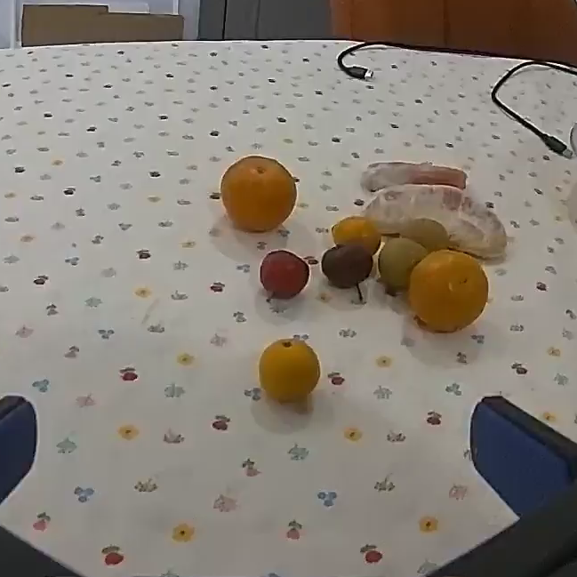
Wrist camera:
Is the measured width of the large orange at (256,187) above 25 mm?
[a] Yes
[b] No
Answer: a
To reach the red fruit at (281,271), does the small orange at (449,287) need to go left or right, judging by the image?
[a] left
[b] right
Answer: a
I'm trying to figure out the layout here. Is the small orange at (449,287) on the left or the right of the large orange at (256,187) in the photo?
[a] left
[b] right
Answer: b
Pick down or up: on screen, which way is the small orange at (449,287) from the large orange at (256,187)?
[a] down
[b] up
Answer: a
